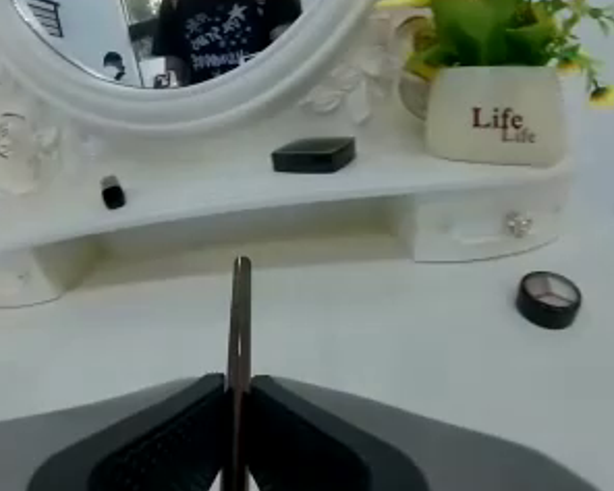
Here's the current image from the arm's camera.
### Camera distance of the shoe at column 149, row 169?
No shoe visible

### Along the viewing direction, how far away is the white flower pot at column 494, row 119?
Approximately 22.1 centimeters

